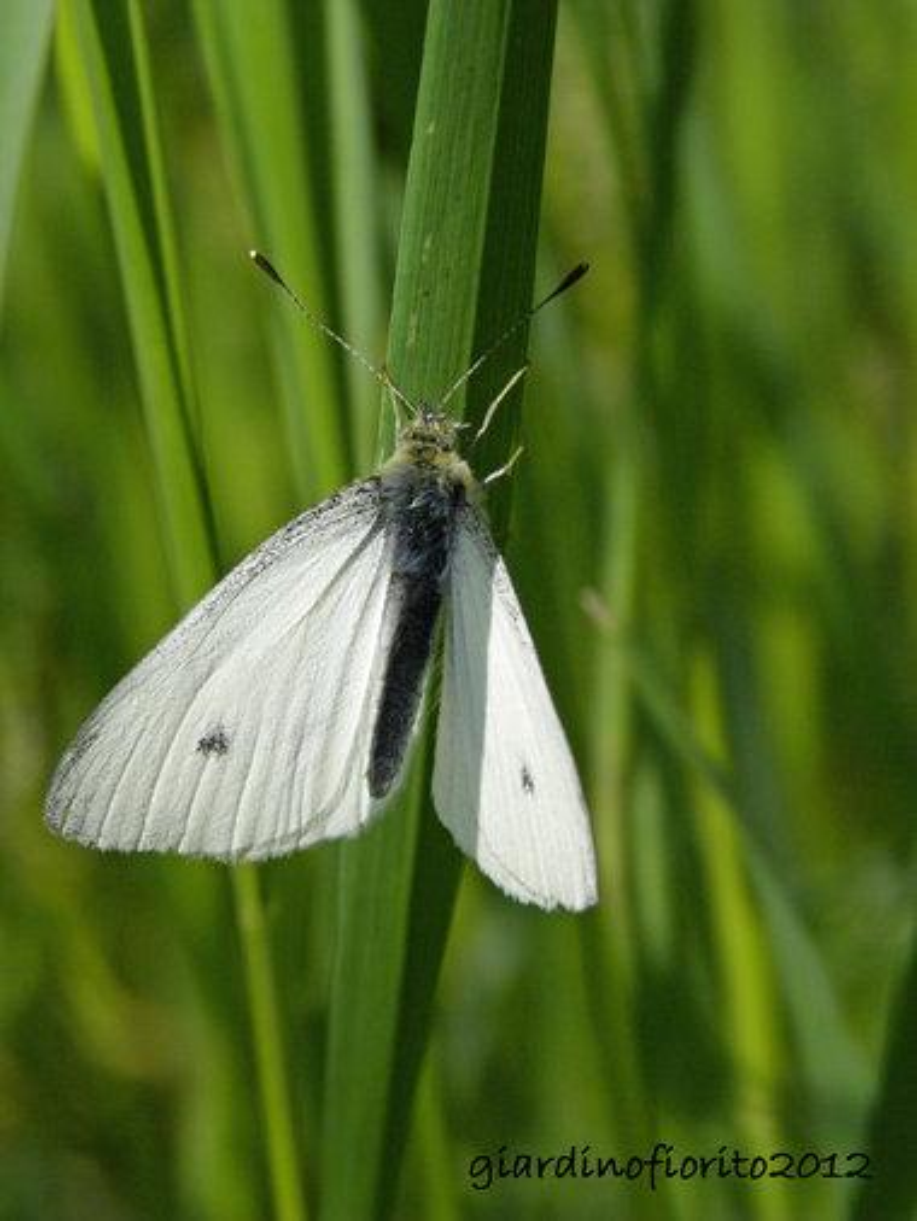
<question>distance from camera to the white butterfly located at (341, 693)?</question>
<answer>Approx. 12.9 cm.</answer>
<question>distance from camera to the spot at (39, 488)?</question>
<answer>Approx. 15.8 cm.</answer>
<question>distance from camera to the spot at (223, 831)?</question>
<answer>Approx. 11.8 cm.</answer>
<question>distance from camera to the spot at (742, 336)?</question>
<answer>Approx. 15.9 cm.</answer>
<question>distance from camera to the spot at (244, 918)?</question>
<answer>Approx. 12.8 cm.</answer>
